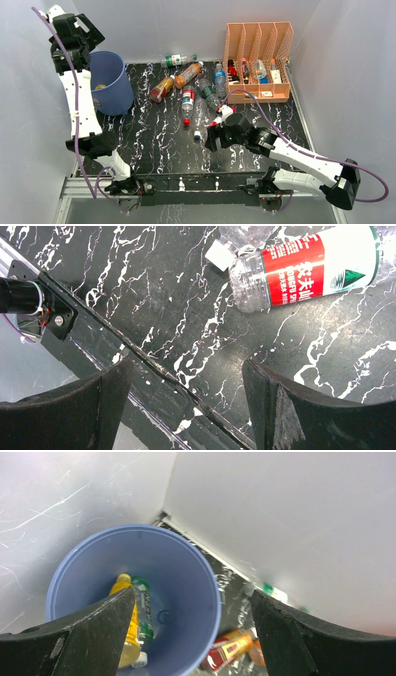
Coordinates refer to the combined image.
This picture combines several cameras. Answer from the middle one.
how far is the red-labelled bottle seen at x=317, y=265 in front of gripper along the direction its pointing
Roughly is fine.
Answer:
Approx. 3 inches
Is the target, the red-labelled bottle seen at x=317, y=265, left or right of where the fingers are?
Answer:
Right
